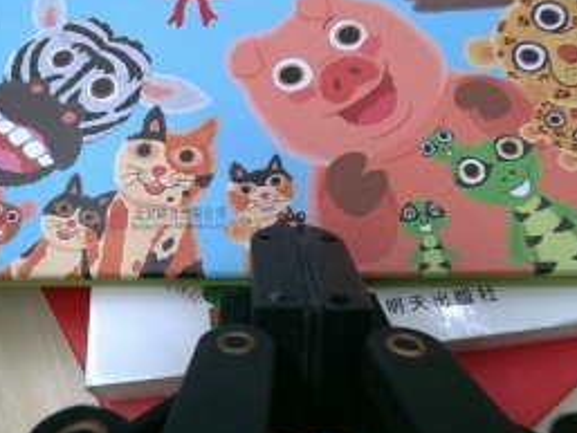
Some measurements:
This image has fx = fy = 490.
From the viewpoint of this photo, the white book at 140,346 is 106 millimetres away.
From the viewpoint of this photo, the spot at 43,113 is 107 millimetres away.
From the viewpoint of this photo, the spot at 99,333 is 108 millimetres away.
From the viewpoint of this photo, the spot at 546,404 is 115 millimetres away.
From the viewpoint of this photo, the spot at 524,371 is 119 millimetres away.
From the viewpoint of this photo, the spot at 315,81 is 111 millimetres away.
